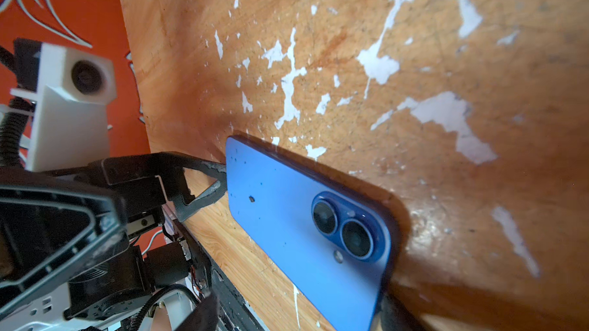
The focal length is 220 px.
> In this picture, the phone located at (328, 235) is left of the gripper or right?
Right
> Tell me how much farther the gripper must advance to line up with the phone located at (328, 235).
2.0 centimetres
